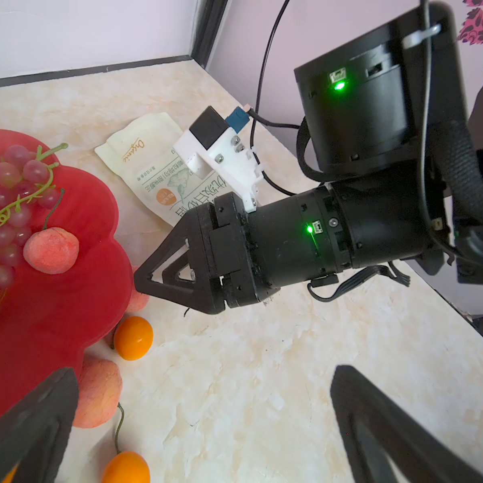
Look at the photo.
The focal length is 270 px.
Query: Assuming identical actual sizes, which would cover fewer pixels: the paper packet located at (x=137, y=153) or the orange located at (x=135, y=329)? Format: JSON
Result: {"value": "the paper packet"}
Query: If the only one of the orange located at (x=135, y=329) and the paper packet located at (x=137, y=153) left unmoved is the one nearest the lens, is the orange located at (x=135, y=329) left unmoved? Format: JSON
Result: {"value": "yes"}
